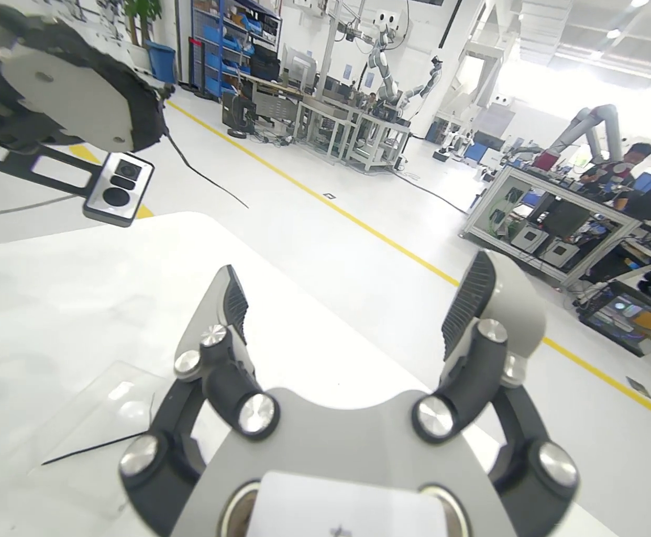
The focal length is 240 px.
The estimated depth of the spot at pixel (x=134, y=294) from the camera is 0.40 metres.
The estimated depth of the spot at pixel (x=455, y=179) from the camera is 4.92 metres.
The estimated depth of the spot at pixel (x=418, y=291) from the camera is 1.83 metres.
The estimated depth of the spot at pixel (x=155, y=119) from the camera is 0.16 metres.
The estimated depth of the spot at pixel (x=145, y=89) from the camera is 0.14 metres.
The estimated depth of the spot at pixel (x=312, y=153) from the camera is 3.73 metres.
